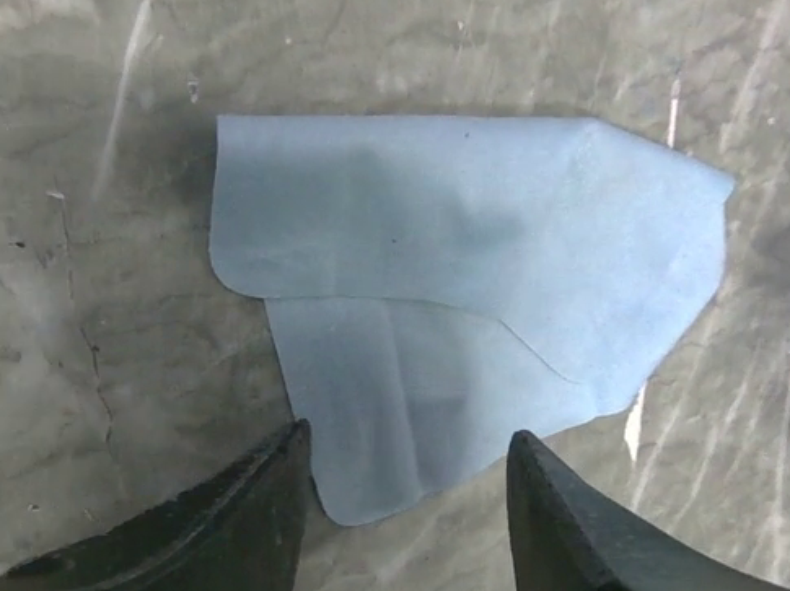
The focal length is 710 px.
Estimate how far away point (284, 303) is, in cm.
14.3
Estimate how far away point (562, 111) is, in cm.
16.7
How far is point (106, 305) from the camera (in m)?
0.125
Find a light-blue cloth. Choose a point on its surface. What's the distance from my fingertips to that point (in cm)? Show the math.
Where the fingertips would meet: at (406, 439), depth ≈ 14.9 cm
Light-blue cloth: at (478, 254), depth ≈ 16.5 cm
Forward = object depth - fingertip depth = 16.5 - 14.9 = 1.6 cm
Right of the fingertips ≈ 1.6 cm
Down from the fingertips ≈ -4.1 cm
Distance = √(forward² + right² + down²) = √(1.6² + 1.6² + (-4.1)²) = 4.7 cm
